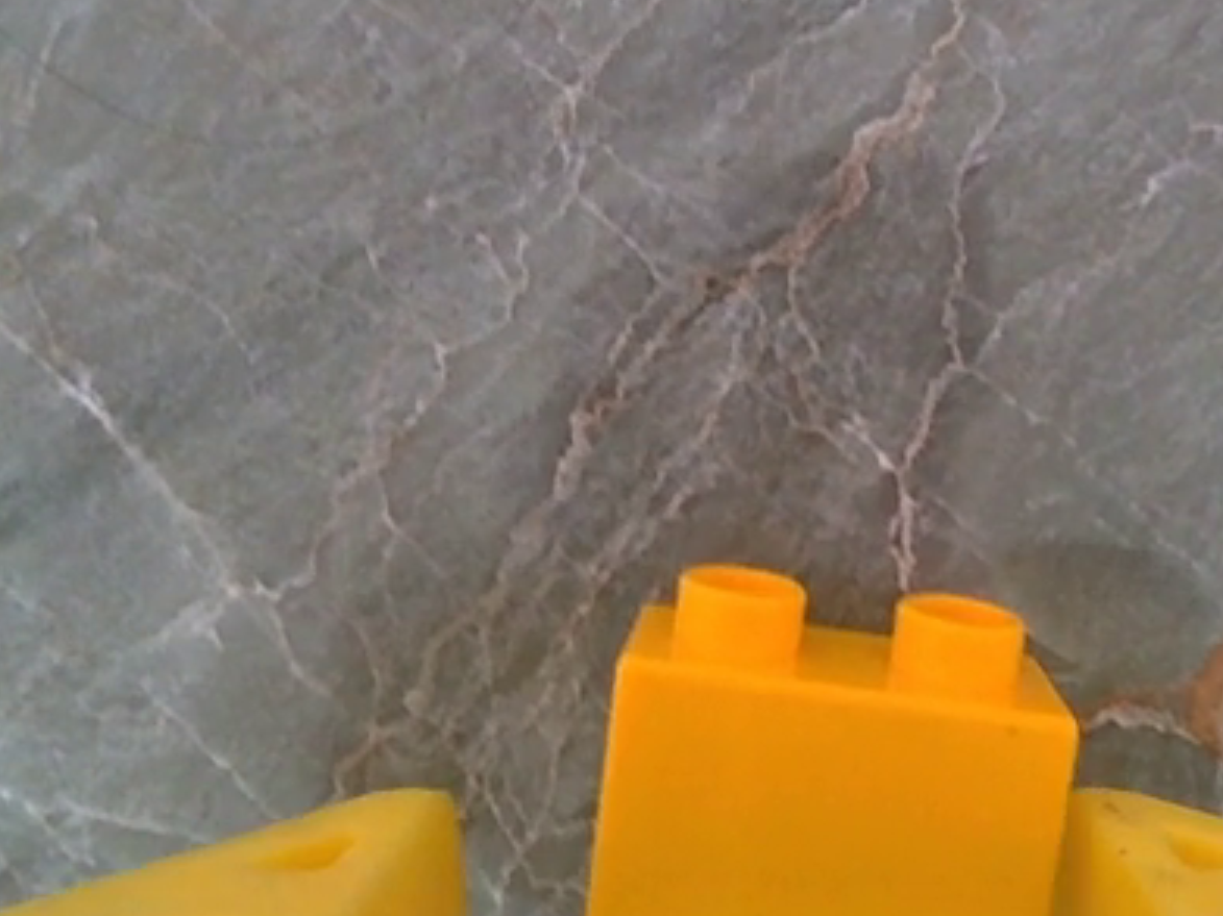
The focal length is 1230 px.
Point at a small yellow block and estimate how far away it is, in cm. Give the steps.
Pixel: (827, 833)
Opposite edges: (595, 848), (1048, 903)
Size in the image = √((1048 - 595)² + (903 - 848)²) = 456 px
Real size ≈ 3.1 cm
Distance = focal length · real size / size in the image = 1230 · 3.1 / 456 = 8.4 cm
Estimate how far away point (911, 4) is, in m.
0.094
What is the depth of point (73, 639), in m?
0.100
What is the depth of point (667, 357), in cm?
9.6
